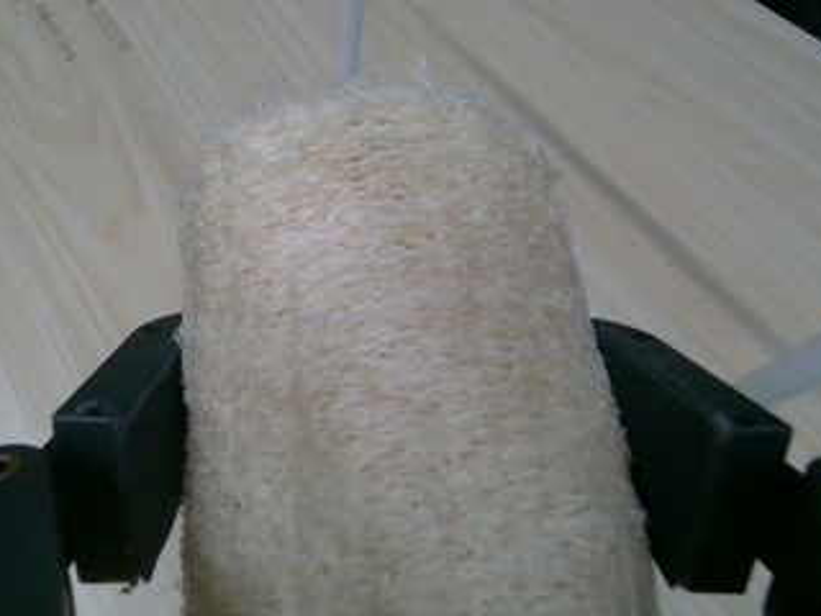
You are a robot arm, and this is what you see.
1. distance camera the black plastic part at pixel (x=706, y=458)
7.7cm
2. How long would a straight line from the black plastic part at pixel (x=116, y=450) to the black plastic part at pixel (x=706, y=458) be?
8.2cm
